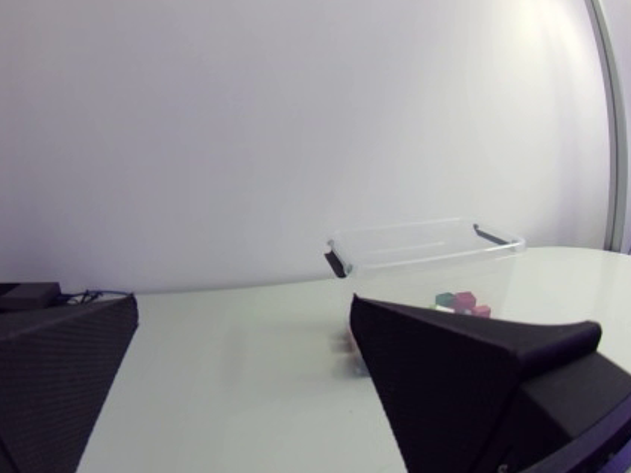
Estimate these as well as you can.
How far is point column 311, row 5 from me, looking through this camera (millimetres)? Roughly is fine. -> 680 millimeters
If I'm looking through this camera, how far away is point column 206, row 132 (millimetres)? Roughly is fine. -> 708 millimeters
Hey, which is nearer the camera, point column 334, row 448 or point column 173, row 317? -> Point column 334, row 448
